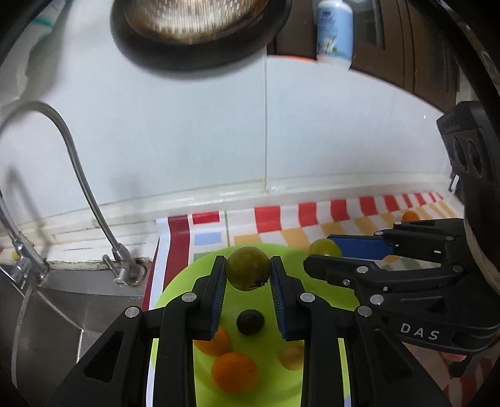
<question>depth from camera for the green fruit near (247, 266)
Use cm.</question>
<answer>The green fruit near (247, 266) has a depth from the camera of 10.3 cm.</answer>
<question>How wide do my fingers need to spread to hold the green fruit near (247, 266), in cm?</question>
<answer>The real width of the green fruit near (247, 266) is roughly 2.6 cm.</answer>
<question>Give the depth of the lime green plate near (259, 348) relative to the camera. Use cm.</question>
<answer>The distance between the lens and the lime green plate near (259, 348) is 15.3 cm.</answer>
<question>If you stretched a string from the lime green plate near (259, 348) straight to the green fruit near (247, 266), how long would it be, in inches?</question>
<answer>The straight-line distance between the lime green plate near (259, 348) and the green fruit near (247, 266) is 4.5 in.</answer>
